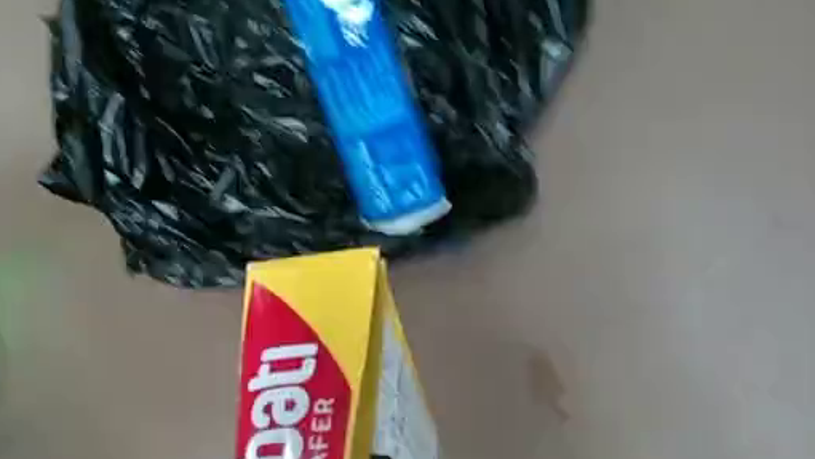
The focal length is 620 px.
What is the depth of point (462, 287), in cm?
48.3
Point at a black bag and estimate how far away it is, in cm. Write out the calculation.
Location: (192, 133)
Edges: (53, 89), (553, 89)
Apparent size = 553 - 53 = 500 px
Real size: about 34.8 cm
Depth = focal length * real size / apparent size = 620 * 34.8 / 500 = 43.2 cm
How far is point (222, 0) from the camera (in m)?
0.44
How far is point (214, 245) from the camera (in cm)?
46.7
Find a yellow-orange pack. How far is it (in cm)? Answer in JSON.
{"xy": [331, 389], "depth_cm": 11.7}
